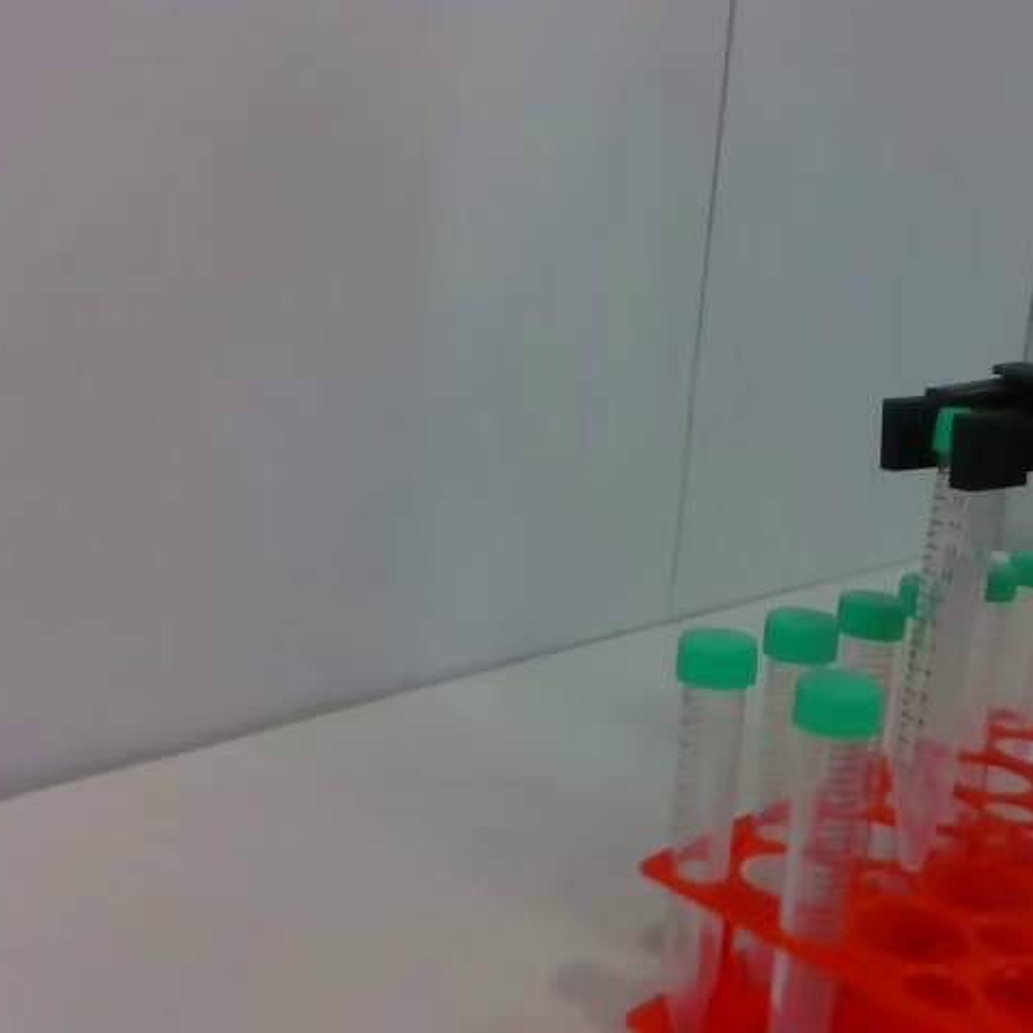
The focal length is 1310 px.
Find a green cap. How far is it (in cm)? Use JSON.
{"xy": [836, 700], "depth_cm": 31.0}
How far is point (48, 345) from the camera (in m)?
0.446
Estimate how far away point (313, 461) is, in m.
0.535
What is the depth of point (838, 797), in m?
0.318
